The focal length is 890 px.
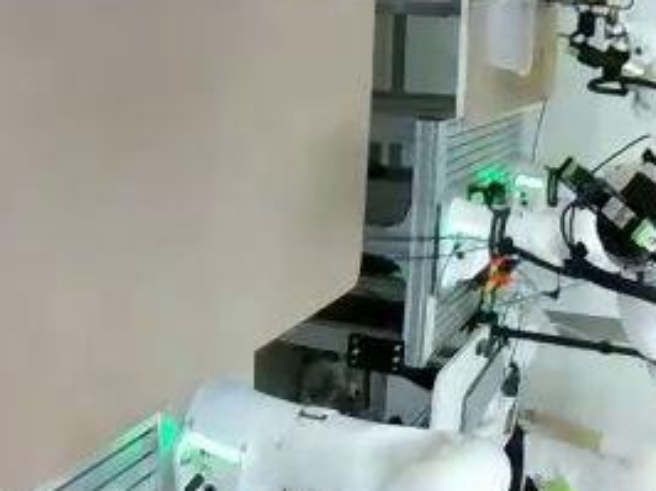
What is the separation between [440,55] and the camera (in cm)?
232.2

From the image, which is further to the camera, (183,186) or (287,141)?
(287,141)

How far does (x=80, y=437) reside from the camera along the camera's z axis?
27.49 inches

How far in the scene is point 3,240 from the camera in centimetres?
58.0

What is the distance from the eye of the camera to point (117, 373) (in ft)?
2.43

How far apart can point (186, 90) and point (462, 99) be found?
1.38m

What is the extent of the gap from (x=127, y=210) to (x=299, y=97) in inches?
14.59

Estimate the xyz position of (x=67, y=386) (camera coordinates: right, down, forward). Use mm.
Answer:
(-203, 111, 671)

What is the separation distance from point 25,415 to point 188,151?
295 mm

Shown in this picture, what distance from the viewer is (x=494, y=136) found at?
247.8 cm

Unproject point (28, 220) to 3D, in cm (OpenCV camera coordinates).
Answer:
(-21.1, -1.9, 60.3)

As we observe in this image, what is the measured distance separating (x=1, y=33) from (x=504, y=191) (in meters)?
1.85

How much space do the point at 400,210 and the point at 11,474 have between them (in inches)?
62.74

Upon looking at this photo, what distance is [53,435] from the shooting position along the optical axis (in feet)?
2.16

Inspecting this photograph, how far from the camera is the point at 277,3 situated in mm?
952

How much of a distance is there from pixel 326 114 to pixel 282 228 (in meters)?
0.17

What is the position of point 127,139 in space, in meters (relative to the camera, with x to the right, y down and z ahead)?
(-0.162, -0.088, 0.707)

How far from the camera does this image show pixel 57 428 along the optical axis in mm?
667

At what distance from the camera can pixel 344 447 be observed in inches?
39.67
